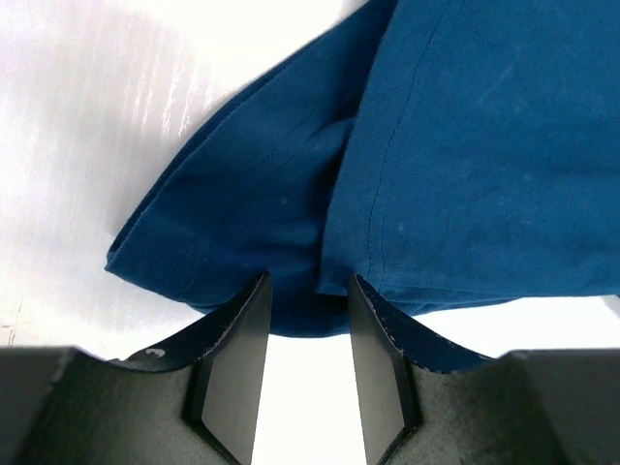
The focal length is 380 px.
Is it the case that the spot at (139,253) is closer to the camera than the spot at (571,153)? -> Yes.
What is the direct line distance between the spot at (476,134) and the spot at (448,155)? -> 15 mm.
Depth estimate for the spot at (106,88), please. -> 122 mm.
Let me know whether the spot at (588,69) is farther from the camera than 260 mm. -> No.
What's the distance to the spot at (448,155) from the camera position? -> 155 mm.
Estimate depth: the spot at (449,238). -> 161 mm.
